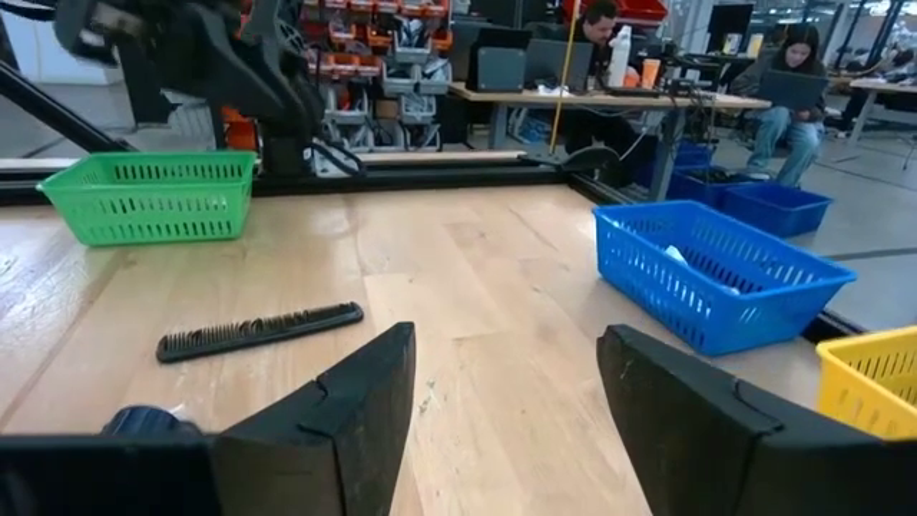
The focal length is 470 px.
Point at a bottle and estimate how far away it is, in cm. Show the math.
Position in the image: (619, 43)
Opposite edges: (616, 87), (621, 28)
Size in the image = √((621 - 616)² + (87 - 28)²) = 59 px
Real size ≈ 29.9 cm
Depth = focal length · real size / size in the image = 470 · 29.9 / 59 = 238.2 cm
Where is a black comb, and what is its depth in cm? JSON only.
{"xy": [227, 337], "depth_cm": 29.5}
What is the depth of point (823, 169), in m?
3.701
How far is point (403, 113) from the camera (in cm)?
201.1
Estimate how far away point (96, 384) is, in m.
0.256
